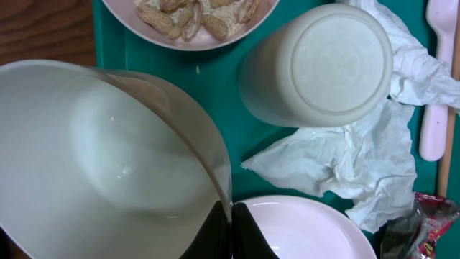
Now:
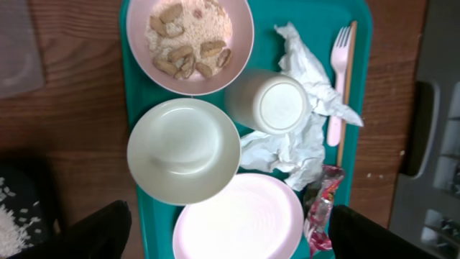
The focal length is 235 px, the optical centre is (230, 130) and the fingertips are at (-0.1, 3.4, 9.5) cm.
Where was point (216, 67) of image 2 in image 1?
[235, 24]
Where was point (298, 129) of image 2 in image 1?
[367, 126]
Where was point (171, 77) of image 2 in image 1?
[164, 35]
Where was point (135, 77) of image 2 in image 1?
[110, 32]
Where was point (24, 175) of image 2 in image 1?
out of view
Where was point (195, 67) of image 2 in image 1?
[201, 21]
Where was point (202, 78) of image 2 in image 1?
[212, 40]
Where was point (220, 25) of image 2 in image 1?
out of view
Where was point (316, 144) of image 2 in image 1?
[400, 151]
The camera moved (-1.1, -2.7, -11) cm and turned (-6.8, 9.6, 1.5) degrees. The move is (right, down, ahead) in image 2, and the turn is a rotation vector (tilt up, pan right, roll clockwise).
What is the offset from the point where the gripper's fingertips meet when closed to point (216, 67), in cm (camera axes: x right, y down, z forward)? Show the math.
Match in image 1: (235, 24)
Lens distortion: small
With the camera's turn undone = (235, 24) rotated by (6.8, -9.6, -1.5) degrees = (191, -13)
Parallax in y = -13 − 67 = -80 px
Pixels from centre = -13 − 130 = -143 px
Depth = (focal length × move down − pixels from centre × move ahead) ÷ parallax = (235 × (-2.7) − (-143) × (-11)) ÷ (-80) = (-634.5 − 1573) ÷ (-80) = -2207.5 ÷ (-80) = 27.6 cm
Right of the camera = (x − centre x) × depth ÷ focal length = (216 − 230) × 27.6 ÷ 235 = -1.6 cm
Down from the camera = (y − centre y) × depth ÷ focal length = (67 − 130) × 27.6 ÷ 235 = -7.4 cm
From the fingertips = (right, down, depth) − fingertips = (-1.6, -7.4, 27.6) − (-0.1, 3.4, 9.5) = (-1.5, -10.8, 18.1) cm
Is that point where the fingertips would close? no
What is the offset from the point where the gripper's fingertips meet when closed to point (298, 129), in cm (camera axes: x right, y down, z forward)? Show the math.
Match in image 1: (367, 126)
Lens distortion: small
With the camera's turn undone = (367, 126) rotated by (6.8, -9.6, -1.5) degrees = (319, 96)
Parallax in y = 96 − 129 = -33 px
Pixels from centre = 96 − 130 = -34 px
Depth = (focal length × move down − pixels from centre × move ahead) ÷ parallax = (235 × (-2.7) − (-34) × (-11)) ÷ (-33) = (-634.5 − 374) ÷ (-33) = -1008.5 ÷ (-33) = 30.6 cm
Right of the camera = (x − centre x) × depth ÷ focal length = (298 − 230) × 30.6 ÷ 235 = 8.9 cm
Down from the camera = (y − centre y) × depth ÷ focal length = (129 − 130) × 30.6 ÷ 235 = -0.1 cm
From the fingertips = (right, down, depth) − fingertips = (8.9, -0.1, 30.6) − (-0.1, 3.4, 9.5) = (9.0, -3.5, 21.1) cm
Is that point where the fingertips would close? no
